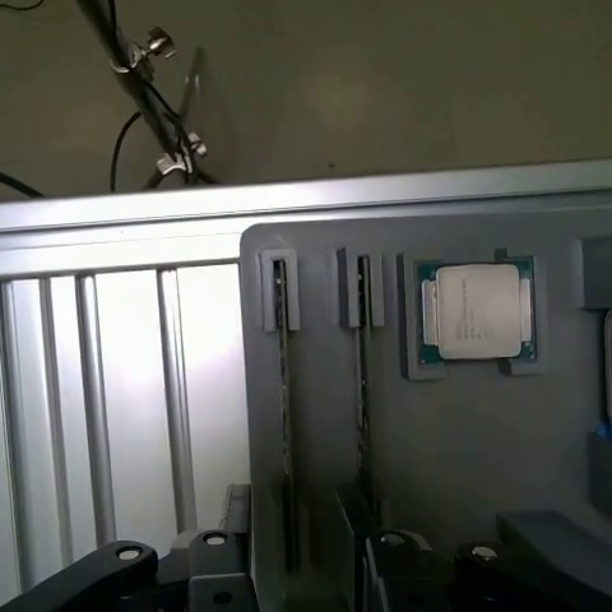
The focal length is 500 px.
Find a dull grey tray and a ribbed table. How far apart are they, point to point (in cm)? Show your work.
Dull grey tray: pixel (457, 448), depth ~ 23.7 cm
Ribbed table: pixel (134, 369), depth ~ 24.5 cm
Offset across the image ~ 15.9 cm
Depth offset = 24.5 - 23.7 = 0.8 cm
Total distance = sqrt(offset across the image**2 + depth offset**2) = sqrt(15.9**2 + 0.8**2) = 15.9 cm
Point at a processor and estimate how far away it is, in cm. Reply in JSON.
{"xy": [478, 310], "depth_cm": 22.3}
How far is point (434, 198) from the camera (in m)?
0.244
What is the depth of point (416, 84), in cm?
110.5
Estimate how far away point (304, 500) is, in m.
0.233
